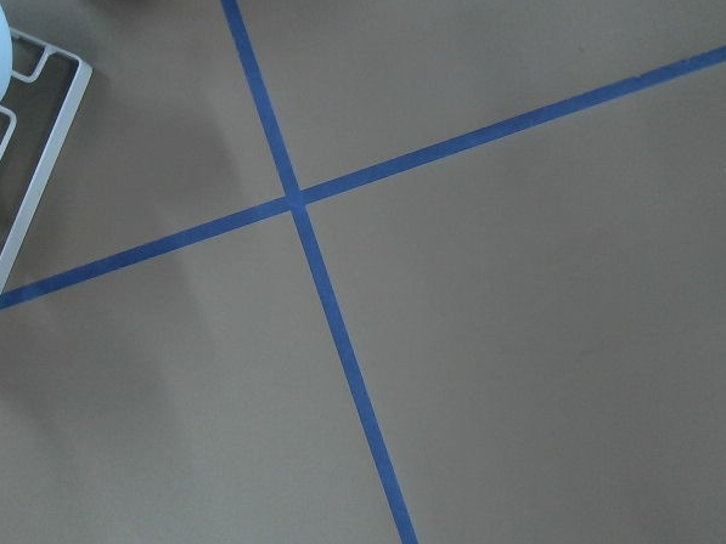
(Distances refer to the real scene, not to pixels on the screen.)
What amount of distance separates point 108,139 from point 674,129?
1.201ft

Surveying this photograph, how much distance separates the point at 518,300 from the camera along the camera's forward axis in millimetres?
363

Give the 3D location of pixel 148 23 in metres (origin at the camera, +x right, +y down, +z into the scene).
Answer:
(-0.140, -0.163, 0.372)

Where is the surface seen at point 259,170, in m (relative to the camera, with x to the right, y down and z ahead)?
(-0.067, -0.066, 0.369)

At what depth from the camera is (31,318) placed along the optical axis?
372mm

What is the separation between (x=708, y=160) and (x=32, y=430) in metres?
0.473

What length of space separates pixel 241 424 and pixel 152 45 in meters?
0.254

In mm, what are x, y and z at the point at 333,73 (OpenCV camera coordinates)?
(-19, -129, 368)

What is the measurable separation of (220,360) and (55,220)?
142 millimetres

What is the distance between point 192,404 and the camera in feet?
1.211

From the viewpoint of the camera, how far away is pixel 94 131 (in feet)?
1.221

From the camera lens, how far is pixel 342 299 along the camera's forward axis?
14.44 inches

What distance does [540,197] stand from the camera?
1.191 feet

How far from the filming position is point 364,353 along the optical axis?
366mm

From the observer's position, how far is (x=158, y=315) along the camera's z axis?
370 millimetres

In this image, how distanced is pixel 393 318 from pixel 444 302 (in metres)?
0.035

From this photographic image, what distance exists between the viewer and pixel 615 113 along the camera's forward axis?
1.189 ft

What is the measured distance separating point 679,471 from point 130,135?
41.6cm
